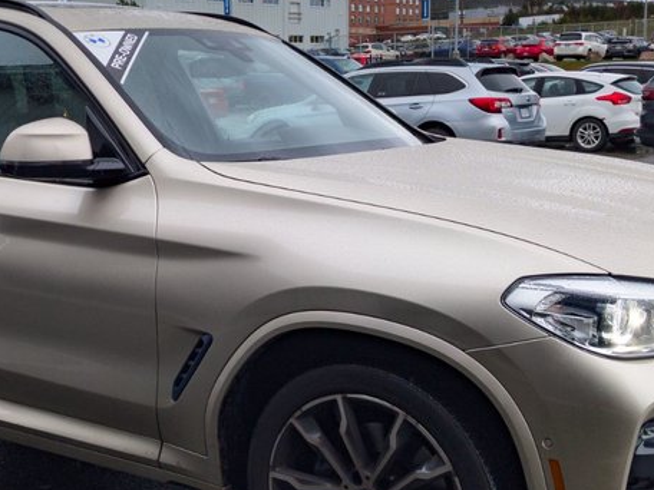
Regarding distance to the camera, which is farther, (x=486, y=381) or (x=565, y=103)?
(x=565, y=103)

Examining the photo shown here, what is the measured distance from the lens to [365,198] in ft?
10.8

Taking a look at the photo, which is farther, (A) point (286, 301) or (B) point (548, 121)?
(B) point (548, 121)

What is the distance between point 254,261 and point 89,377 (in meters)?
0.74

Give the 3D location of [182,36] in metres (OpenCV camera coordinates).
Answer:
(-0.51, -0.74, 4.25)

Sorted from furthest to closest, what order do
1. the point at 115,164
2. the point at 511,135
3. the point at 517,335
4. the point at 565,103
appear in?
the point at 565,103, the point at 511,135, the point at 115,164, the point at 517,335

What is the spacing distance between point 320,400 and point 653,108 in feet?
50.8

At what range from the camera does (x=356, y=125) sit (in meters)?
4.44

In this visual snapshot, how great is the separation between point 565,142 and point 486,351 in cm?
1882

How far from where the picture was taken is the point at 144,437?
3.57 m

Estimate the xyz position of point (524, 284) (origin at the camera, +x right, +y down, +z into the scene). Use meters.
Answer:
(0.47, 0.10, 2.92)

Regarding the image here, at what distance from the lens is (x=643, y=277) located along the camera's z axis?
9.64ft

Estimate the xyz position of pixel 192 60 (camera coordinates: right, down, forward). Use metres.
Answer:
(-0.46, -0.63, 4.13)

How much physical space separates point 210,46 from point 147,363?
53.1 inches

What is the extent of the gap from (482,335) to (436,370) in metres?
0.19

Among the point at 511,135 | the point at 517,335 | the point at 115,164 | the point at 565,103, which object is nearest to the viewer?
the point at 517,335

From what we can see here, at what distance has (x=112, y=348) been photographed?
11.7 feet

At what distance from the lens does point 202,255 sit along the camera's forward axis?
337 cm

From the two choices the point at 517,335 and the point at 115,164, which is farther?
the point at 115,164

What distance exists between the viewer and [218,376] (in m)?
3.34

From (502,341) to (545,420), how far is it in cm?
21

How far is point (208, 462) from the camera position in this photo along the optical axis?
3437 mm

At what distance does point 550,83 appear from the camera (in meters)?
20.5
